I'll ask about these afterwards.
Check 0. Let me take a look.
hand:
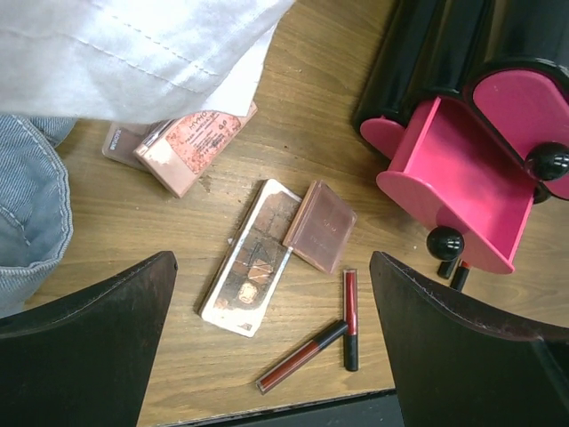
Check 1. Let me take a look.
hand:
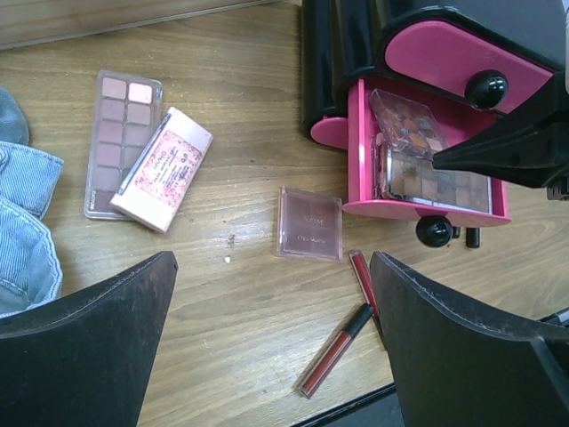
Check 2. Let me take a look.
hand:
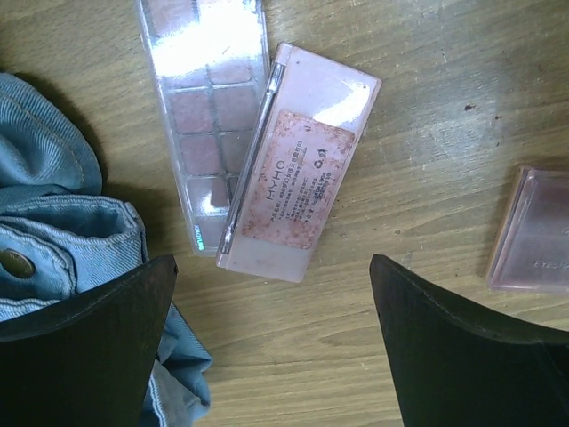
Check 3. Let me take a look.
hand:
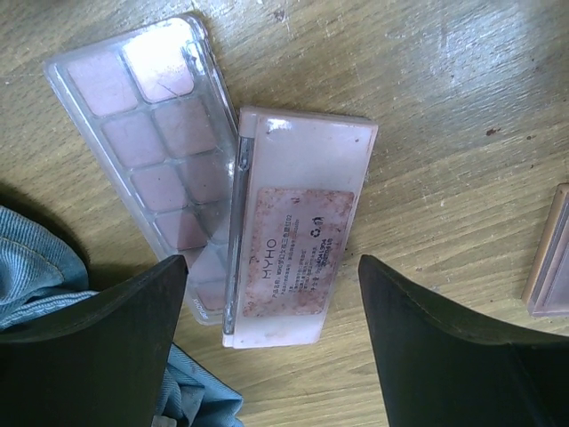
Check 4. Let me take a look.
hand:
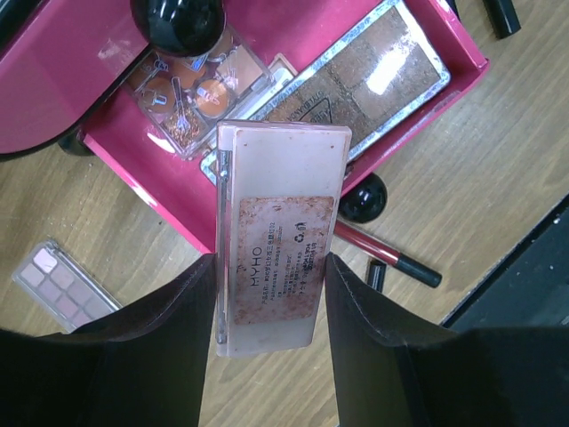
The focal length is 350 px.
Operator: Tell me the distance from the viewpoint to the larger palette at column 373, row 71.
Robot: 0.17 meters
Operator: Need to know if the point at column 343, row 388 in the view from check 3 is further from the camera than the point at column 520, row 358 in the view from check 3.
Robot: Yes
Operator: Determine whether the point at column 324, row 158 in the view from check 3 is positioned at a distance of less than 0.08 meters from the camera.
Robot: No
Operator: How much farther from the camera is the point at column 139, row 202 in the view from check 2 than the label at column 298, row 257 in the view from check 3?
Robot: 0.06 meters
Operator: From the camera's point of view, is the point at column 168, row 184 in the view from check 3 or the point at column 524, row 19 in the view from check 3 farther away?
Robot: The point at column 168, row 184 in the view from check 3
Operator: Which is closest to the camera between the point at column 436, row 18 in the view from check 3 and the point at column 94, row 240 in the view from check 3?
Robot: The point at column 436, row 18 in the view from check 3
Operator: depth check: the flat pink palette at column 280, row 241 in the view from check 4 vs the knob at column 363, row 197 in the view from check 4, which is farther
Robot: The knob
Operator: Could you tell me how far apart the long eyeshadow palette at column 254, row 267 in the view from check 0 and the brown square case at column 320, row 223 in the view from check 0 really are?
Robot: 0.07 meters
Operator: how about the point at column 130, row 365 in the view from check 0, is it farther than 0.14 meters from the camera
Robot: No
